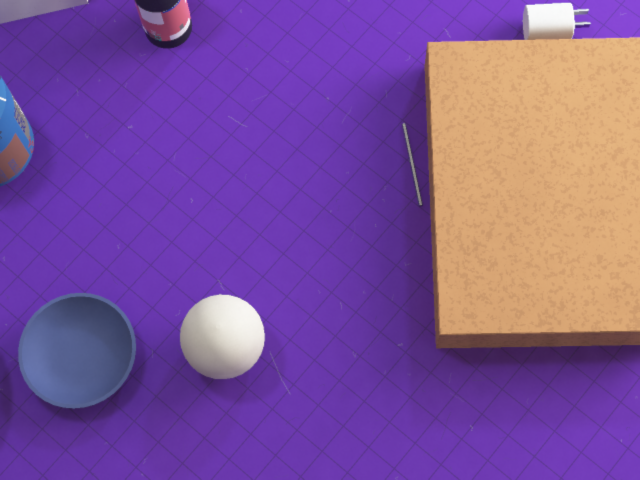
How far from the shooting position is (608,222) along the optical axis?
102.4 cm

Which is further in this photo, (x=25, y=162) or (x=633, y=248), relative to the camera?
(x=25, y=162)

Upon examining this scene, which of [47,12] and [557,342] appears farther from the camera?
[47,12]

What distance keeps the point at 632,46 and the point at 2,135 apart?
0.52 m

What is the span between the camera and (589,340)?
1022mm

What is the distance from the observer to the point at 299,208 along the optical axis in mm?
1083

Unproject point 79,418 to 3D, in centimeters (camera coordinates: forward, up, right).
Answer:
(103.2, -14.3, -19.3)

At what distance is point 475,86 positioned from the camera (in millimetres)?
1064

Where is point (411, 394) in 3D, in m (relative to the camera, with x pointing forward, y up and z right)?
(1.031, -0.124, 0.073)

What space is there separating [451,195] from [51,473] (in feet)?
1.27

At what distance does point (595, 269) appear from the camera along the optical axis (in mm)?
1012

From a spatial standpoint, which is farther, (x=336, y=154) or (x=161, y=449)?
(x=336, y=154)

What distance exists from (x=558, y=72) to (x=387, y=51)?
0.15 meters

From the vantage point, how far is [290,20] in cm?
113.8

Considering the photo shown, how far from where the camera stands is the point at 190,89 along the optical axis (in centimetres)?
112.0

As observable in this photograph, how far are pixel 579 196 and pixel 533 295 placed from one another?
9.2 centimetres

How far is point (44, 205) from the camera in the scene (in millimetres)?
1089
